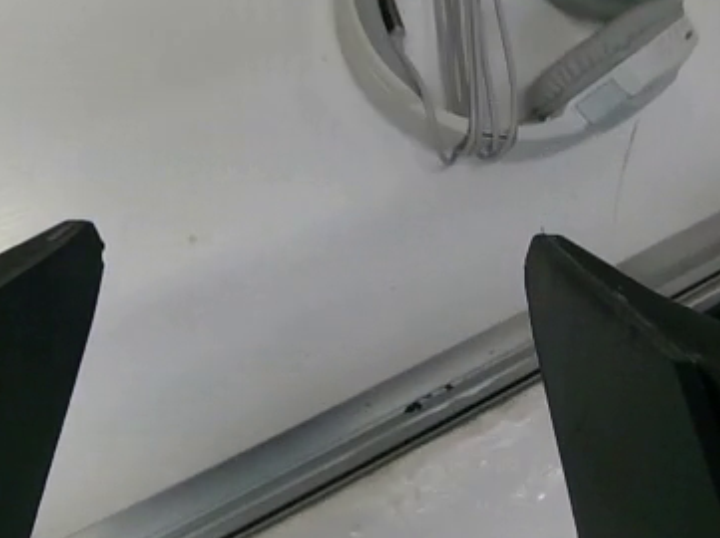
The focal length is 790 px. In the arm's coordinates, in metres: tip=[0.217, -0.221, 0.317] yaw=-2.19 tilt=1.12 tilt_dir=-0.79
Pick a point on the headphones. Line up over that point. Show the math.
Headphones: pixel (603, 62)
Where the gripper would land: (142, 289)
Offset right in the image ≈ 0.238 m
Offset up in the image ≈ 0.131 m
Image right, in the arm's axes = (cos(yaw), sin(yaw)) = (cos(-2.19), sin(-2.19)) = (-0.580, -0.814)
Image up, in the arm's axes = (-sin(yaw), cos(yaw)) = (0.814, -0.580)
Move = offset right * image right + offset up * image up = 0.238 * (-0.580, -0.814) + 0.131 * (0.814, -0.580) = (-0.031, -0.270) m
New position = tip + move = (0.217, -0.221) + (-0.031, -0.270) = (0.186, -0.491) m
Length of the move = sqrt((-0.031)^2 + (-0.270)^2) = 0.272 m
Lined up to begin with (within 0.02 m)? 0.272 >= 0.02, so no
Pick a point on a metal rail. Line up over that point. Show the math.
Metal rail: pixel (401, 409)
Where the gripper would land: (142, 289)
Offset right in the image ≈ 0.156 m
Offset up in the image ≈ -0.067 m
Image right, in the arm's axes = (cos(yaw), sin(yaw)) = (cos(-2.19), sin(-2.19)) = (-0.580, -0.814)
Image up, in the arm's axes = (-sin(yaw), cos(yaw)) = (0.814, -0.580)
Move = offset right * image right + offset up * image up = 0.156 * (-0.580, -0.814) + (-0.067) * (0.814, -0.580) = (-0.145, -0.088) m
New position = tip + move = (0.217, -0.221) + (-0.145, -0.088) = (0.072, -0.309) m
Length of the move = sqrt((-0.145)^2 + (-0.088)^2) = 0.170 m
Lined up to begin with (within 0.02 m)? 0.170 >= 0.02, so no
